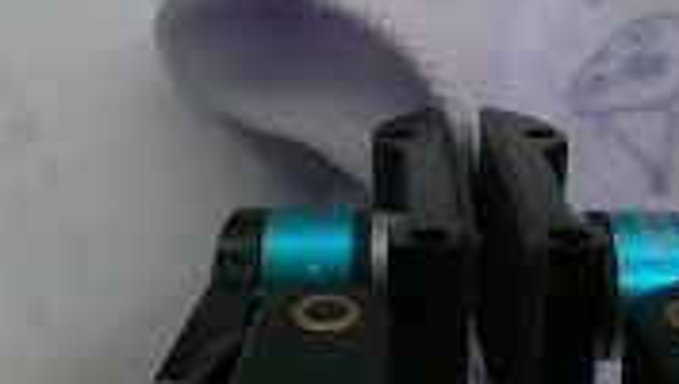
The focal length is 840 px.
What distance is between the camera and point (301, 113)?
0.438 feet

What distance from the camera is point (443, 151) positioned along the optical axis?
9.7 cm

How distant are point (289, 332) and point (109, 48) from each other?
0.108m

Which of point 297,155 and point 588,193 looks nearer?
point 588,193

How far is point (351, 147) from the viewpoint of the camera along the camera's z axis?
4.94 inches

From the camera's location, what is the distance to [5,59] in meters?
0.160

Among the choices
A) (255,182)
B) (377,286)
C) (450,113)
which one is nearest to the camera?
(377,286)

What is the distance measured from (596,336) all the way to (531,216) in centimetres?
1.3

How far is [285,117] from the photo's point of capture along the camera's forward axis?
134 millimetres

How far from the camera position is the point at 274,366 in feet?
0.221

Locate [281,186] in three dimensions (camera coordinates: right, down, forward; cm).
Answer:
(-1.0, -0.1, 15.0)

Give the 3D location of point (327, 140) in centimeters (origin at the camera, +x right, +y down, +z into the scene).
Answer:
(-0.2, -0.8, 12.8)

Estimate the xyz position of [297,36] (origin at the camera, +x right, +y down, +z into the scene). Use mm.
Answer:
(-7, -26, 141)

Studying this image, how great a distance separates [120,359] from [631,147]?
0.088 m

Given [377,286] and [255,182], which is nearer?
[377,286]

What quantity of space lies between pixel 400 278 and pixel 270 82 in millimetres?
66

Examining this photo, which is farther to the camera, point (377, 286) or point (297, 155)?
point (297, 155)

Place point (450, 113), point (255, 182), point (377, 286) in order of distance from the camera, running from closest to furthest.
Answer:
point (377, 286) < point (450, 113) < point (255, 182)

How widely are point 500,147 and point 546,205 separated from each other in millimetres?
13

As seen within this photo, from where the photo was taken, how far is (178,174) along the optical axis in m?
0.152

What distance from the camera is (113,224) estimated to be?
146 millimetres

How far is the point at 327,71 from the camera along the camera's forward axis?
0.447 ft
